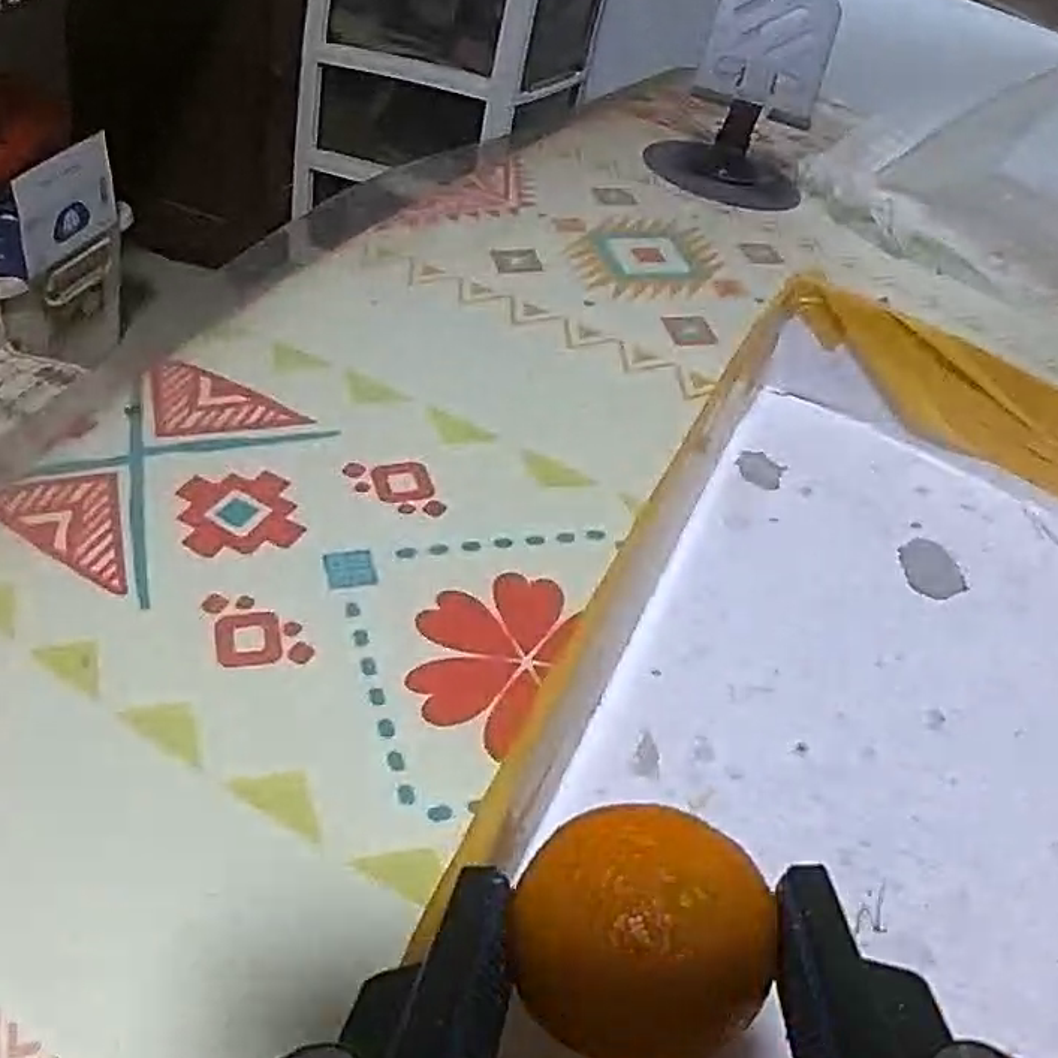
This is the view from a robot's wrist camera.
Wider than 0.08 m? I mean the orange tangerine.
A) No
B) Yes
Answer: A
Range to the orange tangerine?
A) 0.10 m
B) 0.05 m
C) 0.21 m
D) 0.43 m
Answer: A
